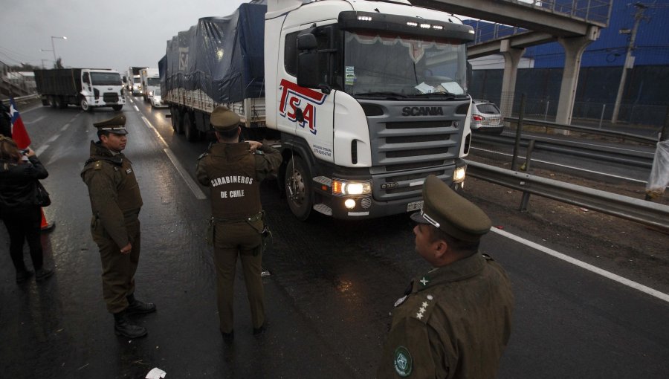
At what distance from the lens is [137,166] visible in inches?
389

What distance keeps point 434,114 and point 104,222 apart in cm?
394

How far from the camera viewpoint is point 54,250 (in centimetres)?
501

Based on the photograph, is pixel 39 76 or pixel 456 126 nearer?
pixel 456 126

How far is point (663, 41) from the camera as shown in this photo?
26.4m

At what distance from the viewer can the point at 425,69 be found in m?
5.17

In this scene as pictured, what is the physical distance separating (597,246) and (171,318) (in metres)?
5.53

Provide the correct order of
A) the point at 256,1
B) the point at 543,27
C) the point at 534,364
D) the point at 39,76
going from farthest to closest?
1. the point at 39,76
2. the point at 543,27
3. the point at 256,1
4. the point at 534,364

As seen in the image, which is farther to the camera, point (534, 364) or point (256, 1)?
point (256, 1)

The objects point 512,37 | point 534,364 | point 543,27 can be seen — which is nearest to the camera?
point 534,364

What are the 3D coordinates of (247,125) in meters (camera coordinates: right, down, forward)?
(-1.69, -1.24, 7.29)

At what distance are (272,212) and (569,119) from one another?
23058 millimetres

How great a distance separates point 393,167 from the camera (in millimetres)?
4984

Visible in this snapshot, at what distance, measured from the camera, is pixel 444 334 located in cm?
127

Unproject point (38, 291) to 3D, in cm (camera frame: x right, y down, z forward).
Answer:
(-319, 110, 403)

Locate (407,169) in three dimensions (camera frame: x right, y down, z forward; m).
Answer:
(1.00, -0.28, 5.09)

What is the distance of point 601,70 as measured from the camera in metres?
30.1

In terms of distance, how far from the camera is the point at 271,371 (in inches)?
115

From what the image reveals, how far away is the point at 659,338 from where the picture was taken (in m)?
3.34

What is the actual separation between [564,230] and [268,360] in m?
5.04

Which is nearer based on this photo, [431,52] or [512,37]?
[431,52]

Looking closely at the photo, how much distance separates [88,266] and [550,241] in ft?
20.2

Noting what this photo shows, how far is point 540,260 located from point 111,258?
15.8ft
